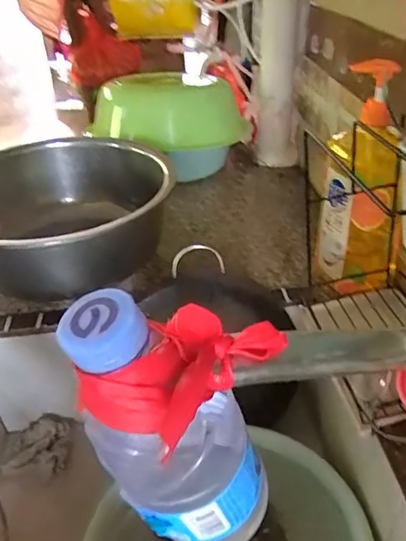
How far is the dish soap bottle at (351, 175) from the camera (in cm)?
59.5
